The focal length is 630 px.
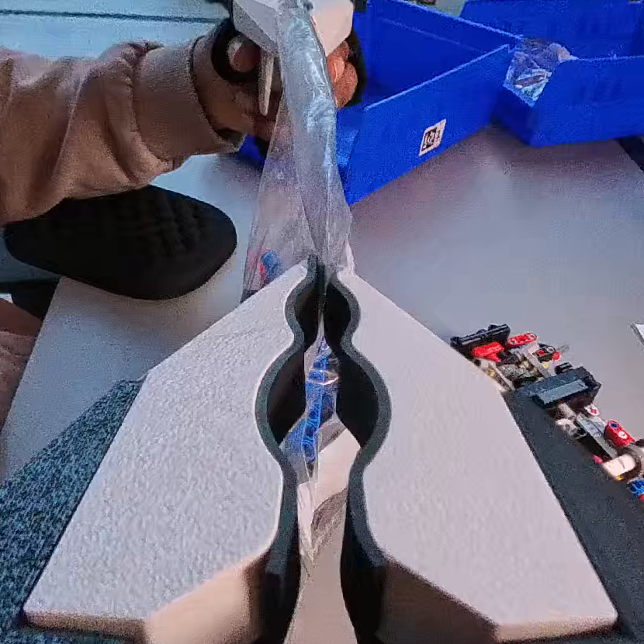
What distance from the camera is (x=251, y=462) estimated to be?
0.082 metres

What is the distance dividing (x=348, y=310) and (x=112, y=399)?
0.046 m

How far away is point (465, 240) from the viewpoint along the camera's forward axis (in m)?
0.567

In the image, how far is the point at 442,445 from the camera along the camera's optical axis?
0.278ft

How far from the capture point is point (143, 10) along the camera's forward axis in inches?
122.10

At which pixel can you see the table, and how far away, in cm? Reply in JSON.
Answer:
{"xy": [510, 244], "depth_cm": 56.8}

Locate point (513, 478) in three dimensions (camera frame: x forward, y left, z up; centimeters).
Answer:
(8.0, -2.5, -2.0)

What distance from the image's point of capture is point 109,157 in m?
0.477

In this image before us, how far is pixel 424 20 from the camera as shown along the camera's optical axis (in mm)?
743

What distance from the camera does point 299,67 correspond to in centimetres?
15.9

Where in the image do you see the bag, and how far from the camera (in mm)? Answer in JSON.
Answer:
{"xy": [305, 163], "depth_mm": 152}

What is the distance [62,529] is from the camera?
0.073 metres

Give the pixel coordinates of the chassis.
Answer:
[607, 445]

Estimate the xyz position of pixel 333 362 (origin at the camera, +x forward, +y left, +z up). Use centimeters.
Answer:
(16.9, -0.3, -1.1)
